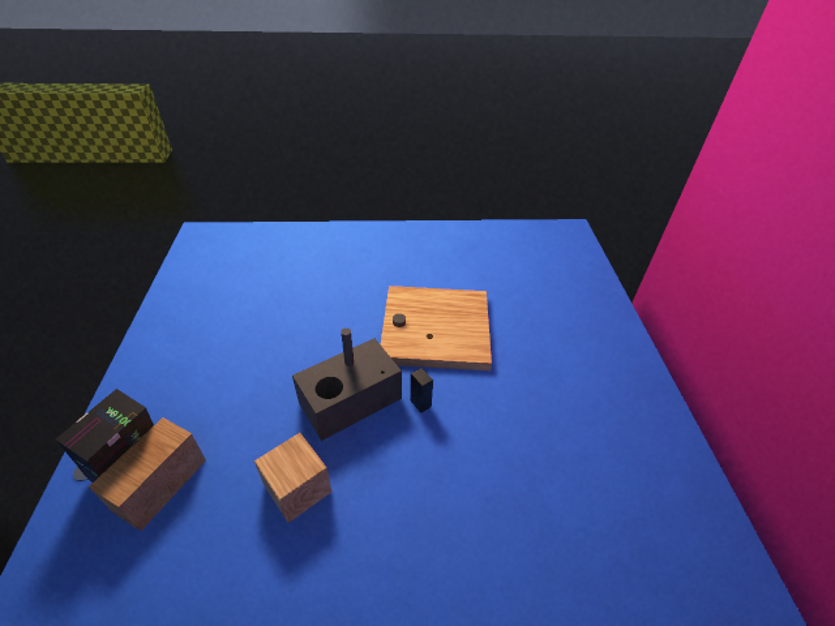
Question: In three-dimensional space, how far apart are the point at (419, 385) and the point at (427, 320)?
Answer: 5.8 in

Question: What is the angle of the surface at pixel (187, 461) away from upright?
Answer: 0 deg

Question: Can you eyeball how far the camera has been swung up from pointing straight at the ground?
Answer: 46 deg

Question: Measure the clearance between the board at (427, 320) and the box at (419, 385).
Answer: 1.8 in

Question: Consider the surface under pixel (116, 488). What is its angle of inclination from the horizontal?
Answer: 0 deg

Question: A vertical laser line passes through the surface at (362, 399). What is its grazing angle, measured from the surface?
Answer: 1 deg

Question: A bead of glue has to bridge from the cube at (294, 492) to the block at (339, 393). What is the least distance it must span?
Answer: 1.0 in

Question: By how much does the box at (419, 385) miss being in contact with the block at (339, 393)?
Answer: 0.4 in

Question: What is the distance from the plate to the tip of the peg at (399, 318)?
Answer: 0.3 in

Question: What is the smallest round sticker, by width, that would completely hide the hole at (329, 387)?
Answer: 1.2 in

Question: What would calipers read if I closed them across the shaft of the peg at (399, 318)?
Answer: 0.7 in

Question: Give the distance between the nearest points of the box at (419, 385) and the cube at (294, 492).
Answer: 5.5 in

